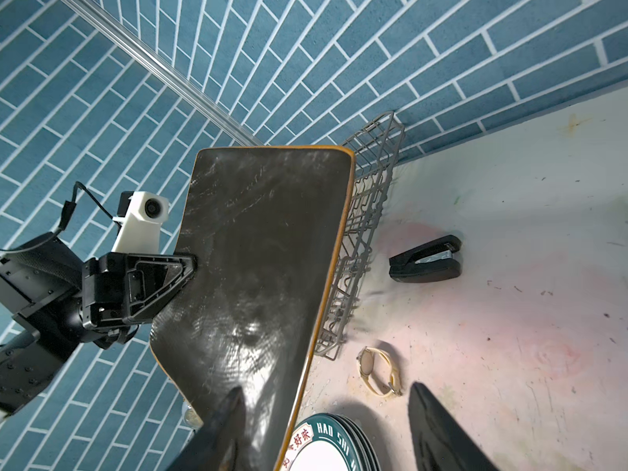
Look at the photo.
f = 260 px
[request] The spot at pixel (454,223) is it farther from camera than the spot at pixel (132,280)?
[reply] Yes
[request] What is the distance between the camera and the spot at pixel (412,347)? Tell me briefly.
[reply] About 33.7 cm.
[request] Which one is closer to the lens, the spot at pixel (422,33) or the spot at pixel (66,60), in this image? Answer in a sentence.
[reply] The spot at pixel (422,33) is closer to the camera.
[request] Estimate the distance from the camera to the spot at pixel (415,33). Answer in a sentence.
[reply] The spot at pixel (415,33) sits about 38.2 cm away.
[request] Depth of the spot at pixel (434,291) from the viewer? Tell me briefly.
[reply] About 35.4 cm.
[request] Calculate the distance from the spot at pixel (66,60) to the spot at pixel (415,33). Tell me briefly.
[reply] About 73.7 cm.
